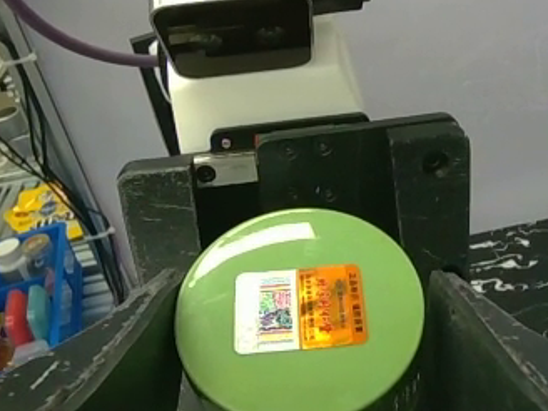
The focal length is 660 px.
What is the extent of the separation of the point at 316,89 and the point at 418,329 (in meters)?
0.095

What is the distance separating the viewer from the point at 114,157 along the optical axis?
2.653 ft

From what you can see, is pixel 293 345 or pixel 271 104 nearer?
pixel 293 345

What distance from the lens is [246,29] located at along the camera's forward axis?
6.79 inches

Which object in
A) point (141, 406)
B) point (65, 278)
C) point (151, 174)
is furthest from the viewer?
point (65, 278)

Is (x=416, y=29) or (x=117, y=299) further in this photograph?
(x=117, y=299)

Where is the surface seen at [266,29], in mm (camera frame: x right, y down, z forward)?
(-2, -47, 173)

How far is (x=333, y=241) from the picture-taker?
0.434 feet

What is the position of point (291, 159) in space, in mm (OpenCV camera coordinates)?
(5, -13, 190)

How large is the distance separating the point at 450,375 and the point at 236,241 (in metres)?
0.049

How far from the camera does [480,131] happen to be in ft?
2.754

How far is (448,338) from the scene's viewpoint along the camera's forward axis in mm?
125

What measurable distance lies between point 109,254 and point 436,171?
0.747 m

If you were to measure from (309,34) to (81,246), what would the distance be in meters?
0.797

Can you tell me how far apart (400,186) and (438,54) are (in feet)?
2.081

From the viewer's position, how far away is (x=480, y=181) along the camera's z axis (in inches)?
34.99

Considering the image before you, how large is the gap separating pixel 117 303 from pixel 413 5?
1.744ft

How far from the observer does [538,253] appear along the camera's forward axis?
2.577ft

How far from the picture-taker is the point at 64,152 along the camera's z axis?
2.551 ft

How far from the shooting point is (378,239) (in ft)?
0.434

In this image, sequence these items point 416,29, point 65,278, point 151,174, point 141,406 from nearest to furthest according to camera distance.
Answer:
point 141,406 → point 151,174 → point 416,29 → point 65,278

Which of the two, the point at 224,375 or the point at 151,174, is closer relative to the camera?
the point at 224,375

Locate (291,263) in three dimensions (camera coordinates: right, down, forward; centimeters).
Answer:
(0.4, 1.1, 13.0)
